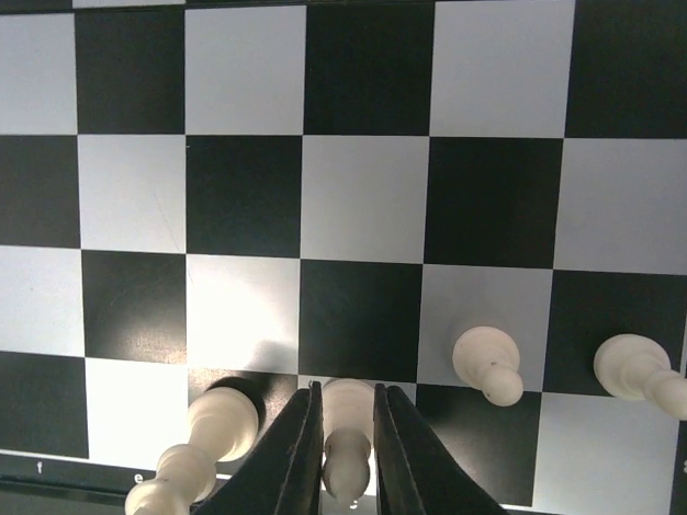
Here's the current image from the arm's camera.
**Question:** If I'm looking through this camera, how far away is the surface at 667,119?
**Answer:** 3.9 in

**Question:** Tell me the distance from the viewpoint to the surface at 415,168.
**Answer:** 4.2 in

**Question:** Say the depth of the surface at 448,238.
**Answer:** 4.2 in

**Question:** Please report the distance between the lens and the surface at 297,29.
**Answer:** 4.2 in

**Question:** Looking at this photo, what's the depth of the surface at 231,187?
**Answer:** 4.4 in

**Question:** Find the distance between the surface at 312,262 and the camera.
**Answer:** 4.4 in

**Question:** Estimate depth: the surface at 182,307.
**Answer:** 4.6 in

